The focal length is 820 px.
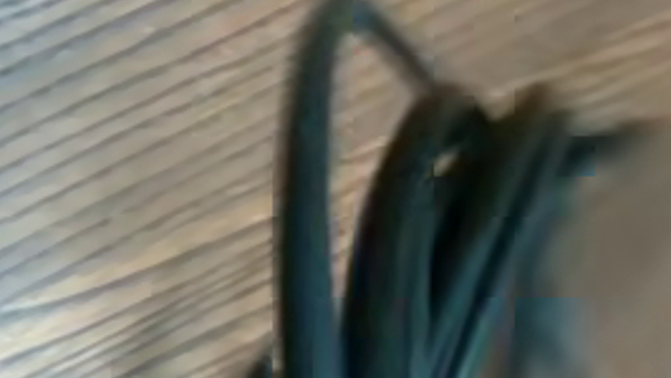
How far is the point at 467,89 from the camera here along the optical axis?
0.362 m

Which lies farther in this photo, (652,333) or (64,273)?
(652,333)

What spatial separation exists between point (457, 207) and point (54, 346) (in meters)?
0.194

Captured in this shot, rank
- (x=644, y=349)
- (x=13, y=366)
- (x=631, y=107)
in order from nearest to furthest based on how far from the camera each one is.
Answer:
1. (x=13, y=366)
2. (x=631, y=107)
3. (x=644, y=349)

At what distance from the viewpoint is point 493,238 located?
0.324 ft

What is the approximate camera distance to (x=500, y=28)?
372 mm

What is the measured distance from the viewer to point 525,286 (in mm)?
400

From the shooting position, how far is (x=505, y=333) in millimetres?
393

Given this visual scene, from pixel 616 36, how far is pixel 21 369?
328 mm

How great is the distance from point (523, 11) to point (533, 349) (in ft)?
0.539

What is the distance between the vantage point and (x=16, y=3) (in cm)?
24.4

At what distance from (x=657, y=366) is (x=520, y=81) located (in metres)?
0.217

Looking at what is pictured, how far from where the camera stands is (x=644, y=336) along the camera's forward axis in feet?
1.548

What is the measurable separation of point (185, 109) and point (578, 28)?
218 millimetres

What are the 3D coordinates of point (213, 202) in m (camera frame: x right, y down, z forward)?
(-0.042, 0.005, 0.288)

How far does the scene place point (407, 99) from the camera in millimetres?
341

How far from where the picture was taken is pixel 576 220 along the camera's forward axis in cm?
42.0

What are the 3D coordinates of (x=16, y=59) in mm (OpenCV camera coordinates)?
(-93, -37, 245)

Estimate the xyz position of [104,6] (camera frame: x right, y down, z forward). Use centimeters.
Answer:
(-7.1, -5.6, 26.0)

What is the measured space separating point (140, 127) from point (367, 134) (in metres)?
0.095

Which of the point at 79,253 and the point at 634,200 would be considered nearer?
the point at 79,253

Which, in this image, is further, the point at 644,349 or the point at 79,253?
the point at 644,349

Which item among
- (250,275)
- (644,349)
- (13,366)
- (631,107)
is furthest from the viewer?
(644,349)
